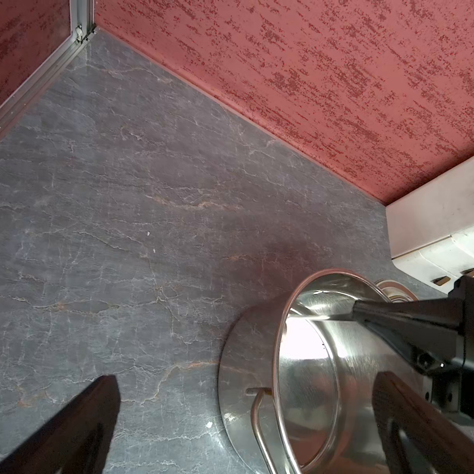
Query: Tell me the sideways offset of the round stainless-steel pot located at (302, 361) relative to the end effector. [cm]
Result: 10.3 centimeters right
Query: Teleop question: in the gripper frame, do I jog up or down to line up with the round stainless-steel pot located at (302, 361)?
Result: down
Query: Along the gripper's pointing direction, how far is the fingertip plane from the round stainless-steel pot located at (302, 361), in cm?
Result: roughly 27.0 centimeters
